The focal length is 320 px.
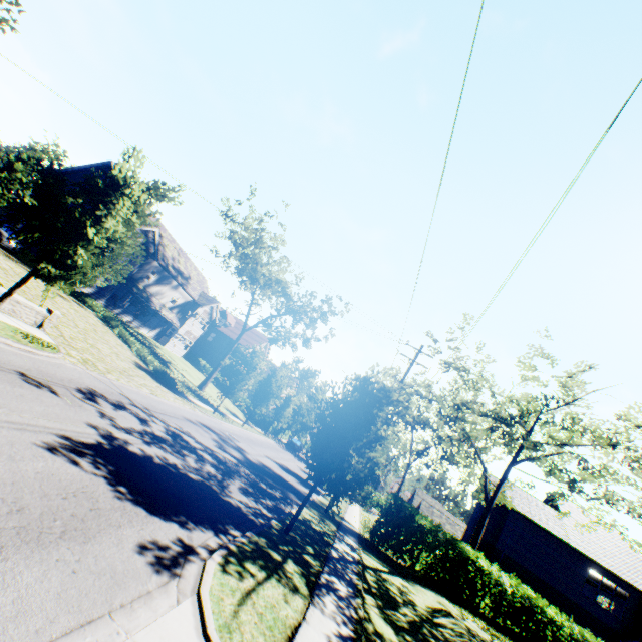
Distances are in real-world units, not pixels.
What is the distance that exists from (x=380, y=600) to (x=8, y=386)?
12.6 metres

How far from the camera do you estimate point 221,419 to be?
2512cm

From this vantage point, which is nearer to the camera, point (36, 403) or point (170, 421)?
point (36, 403)

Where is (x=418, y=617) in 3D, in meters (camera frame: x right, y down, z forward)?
(3.50, 10.62, 11.50)

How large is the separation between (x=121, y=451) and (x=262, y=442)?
24021mm

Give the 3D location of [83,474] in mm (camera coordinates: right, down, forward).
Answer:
(-4406, 2859, 5961)

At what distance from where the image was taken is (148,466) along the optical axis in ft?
27.2

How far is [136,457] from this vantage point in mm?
8289

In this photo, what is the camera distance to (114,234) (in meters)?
11.0

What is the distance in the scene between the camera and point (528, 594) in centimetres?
1720

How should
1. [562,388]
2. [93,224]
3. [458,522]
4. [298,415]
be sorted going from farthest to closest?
[458,522] > [298,415] > [562,388] > [93,224]

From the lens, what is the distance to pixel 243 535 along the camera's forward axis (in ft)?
26.2

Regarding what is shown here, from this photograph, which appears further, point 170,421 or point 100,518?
point 170,421

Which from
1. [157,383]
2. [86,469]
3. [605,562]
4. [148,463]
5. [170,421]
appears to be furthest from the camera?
[605,562]

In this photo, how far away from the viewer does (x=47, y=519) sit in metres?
4.41

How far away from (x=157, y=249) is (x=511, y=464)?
1349 inches

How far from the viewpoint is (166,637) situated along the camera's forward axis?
394cm

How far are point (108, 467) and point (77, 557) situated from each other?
9.89 feet

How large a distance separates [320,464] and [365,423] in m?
2.19

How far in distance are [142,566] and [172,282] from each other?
36682 mm

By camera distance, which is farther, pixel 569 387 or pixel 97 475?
pixel 569 387

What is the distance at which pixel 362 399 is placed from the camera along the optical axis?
36.2ft

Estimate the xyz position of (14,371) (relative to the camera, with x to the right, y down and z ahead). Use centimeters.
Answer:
(-780, 129, 817)
